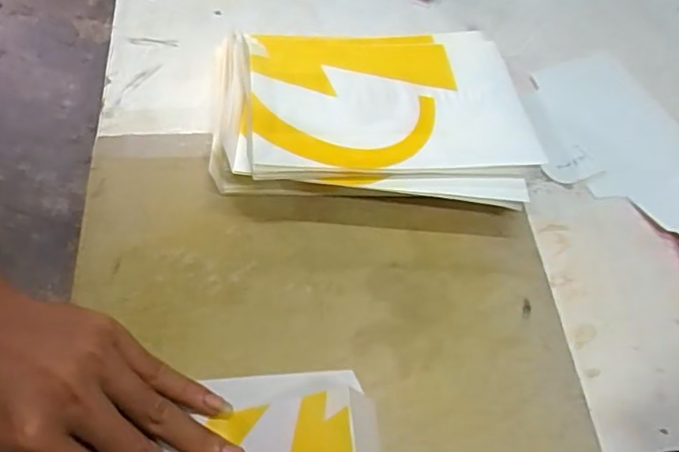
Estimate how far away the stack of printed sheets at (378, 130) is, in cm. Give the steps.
Endpoints: (212, 137), (545, 154)
Actual size ~ 22.1 cm
Size in pixels = sqrt((545 - 212)**2 + (154 - 137)**2) = 333 px
Focal length ~ 580 px
Distance from the camera = focal length * actual size / size in pixels = 580 * 22.1 / 333 = 38.5 cm
